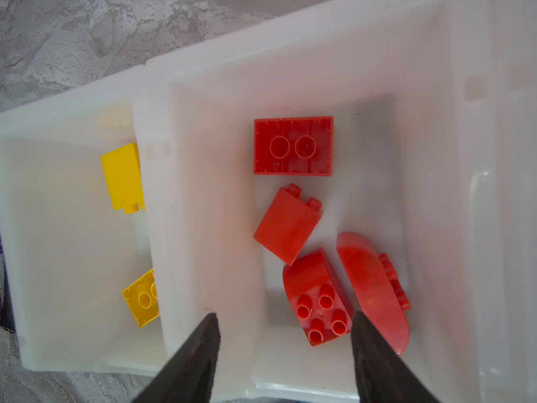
[INFO] the rounded red brick at pixel (319, 303) L/R of the jaws: Right.
[INFO] the rounded red brick at pixel (319, 303) forward distance from tips along the gripper's axis: 3.4cm.
